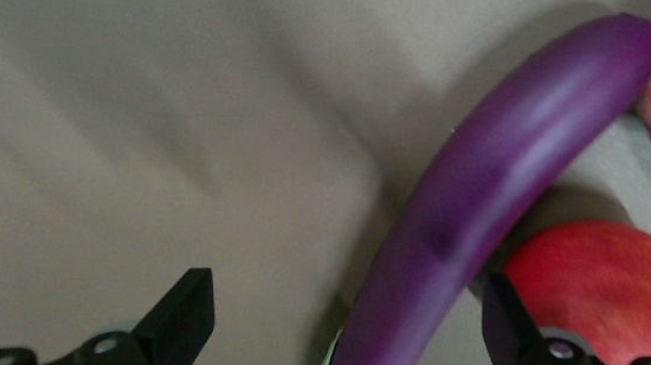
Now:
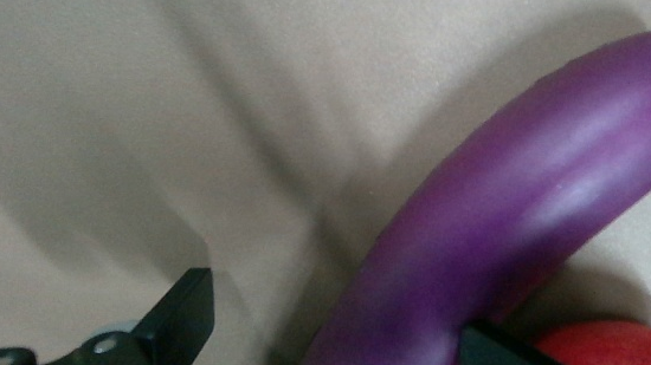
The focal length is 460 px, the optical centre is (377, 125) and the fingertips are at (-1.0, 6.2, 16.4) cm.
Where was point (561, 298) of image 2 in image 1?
[553, 207]
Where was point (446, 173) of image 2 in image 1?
[454, 143]
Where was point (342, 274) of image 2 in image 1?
[390, 212]
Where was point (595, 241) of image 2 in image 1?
[573, 168]
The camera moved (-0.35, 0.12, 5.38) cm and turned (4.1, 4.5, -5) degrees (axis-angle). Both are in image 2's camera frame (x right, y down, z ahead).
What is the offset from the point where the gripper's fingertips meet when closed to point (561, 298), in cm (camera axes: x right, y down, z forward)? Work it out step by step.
In image 1: (553, 207)
Lens distortion: small
Corrected for the turn = (553, 207) rotated by (-4.1, -4.5, 5) degrees = (506, 252)
Disparity in x = 506 - 561 = -55 px
Pixels from centre = 506 - 377 = 129 px
Depth = (focal length * move right - pixels from centre * move ahead) / disparity = (460 * (-0.35) - 129 * 5.38) / (-55) = (-161 - 694.02) / (-55) = -855.02 / (-55) = 15.5 cm
Right of the camera = (x - centre x) * depth / focal length = (561 - 377) * 15.5 / 460 = 6.2 cm
Down from the camera = (y - centre y) * depth / focal length = (298 - 125) * 15.5 / 460 = 5.8 cm
Offset = (right, down, depth) - fingertips = (6.2, 5.8, 15.5) - (-1.0, 6.2, 16.4) = (7.2, -0.4, -0.9) cm
Would closing now pinch that exact spot? no
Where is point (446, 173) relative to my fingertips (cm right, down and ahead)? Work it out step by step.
In image 1: (454, 143)
Lens distortion: small
Corrected for the turn = (454, 143) rotated by (-4.1, -4.5, 5) degrees = (414, 181)
Disparity in x = 414 - 446 = -32 px
Pixels from centre = 414 - 377 = 37 px
Depth = (focal length * move right - pixels from centre * move ahead) / disparity = (460 * (-0.35) - 37 * 5.38) / (-32) = (-161 - 199.06) / (-32) = -360.06 / (-32) = 11.3 cm
Right of the camera = (x - centre x) * depth / focal length = (446 - 377) * 11.3 / 460 = 1.7 cm
Down from the camera = (y - centre y) * depth / focal length = (173 - 125) * 11.3 / 460 = 1.2 cm
Offset = (right, down, depth) - fingertips = (1.7, 1.2, 11.3) - (-1.0, 6.2, 16.4) = (2.7, -5.0, -5.1) cm
Would closing now pinch that exact spot? no
